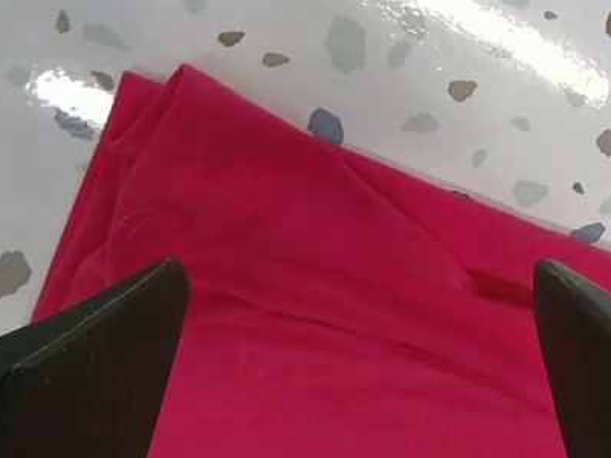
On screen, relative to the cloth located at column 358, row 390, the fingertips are higher.
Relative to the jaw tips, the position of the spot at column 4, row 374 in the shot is lower.
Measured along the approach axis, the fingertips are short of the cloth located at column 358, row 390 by 0.7 inches.
